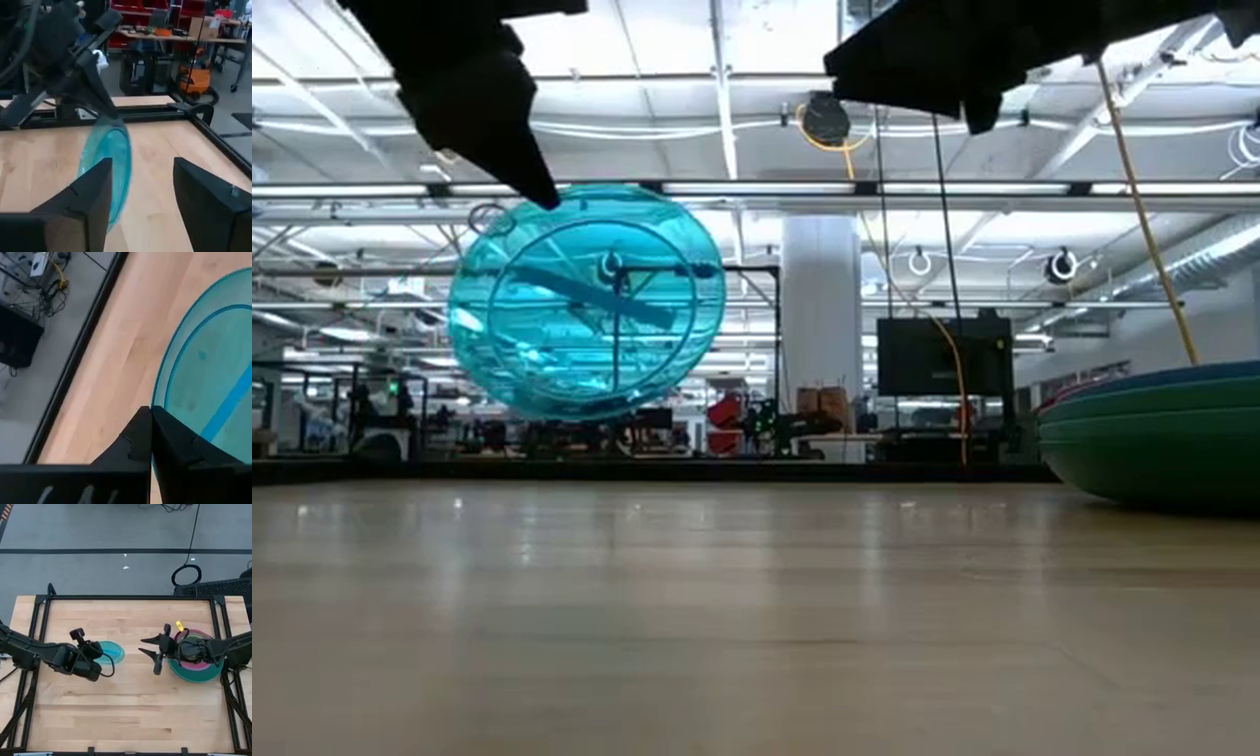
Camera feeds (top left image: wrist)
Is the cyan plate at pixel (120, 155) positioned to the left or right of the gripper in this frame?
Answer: left
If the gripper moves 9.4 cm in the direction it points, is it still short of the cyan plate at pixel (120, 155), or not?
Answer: yes
